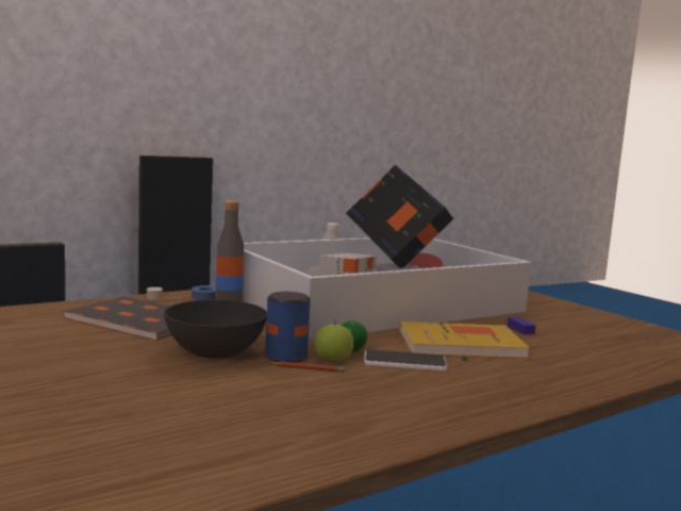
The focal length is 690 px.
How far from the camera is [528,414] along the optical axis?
1.01 m

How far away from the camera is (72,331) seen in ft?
4.20

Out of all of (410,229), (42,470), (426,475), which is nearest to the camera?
(42,470)

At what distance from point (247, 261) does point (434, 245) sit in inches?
23.27

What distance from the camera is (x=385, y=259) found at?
1.88 m

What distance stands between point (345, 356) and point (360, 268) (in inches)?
12.20

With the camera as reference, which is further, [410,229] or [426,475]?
[410,229]

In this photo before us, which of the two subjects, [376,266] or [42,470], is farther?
[376,266]

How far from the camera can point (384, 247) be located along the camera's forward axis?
5.256ft

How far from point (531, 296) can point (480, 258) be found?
0.626ft

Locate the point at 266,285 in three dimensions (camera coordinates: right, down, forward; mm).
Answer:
(-155, 64, 1450)

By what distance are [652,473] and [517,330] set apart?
1.50 m

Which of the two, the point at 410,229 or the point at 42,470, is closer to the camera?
the point at 42,470

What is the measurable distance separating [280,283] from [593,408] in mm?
636

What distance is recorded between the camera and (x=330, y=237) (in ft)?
5.91

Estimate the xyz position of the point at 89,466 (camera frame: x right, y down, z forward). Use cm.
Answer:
(-28.5, 24.0, 78.7)

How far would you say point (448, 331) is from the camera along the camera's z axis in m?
1.36

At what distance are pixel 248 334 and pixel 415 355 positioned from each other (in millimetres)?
303

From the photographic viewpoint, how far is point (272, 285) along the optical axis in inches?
56.11

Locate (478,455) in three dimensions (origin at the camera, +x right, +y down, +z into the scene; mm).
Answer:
(184, 267, 921)

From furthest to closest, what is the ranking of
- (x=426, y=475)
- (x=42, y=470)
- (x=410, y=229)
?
(x=410, y=229), (x=426, y=475), (x=42, y=470)

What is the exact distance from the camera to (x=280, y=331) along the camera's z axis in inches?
45.82

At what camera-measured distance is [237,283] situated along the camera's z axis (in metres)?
1.51
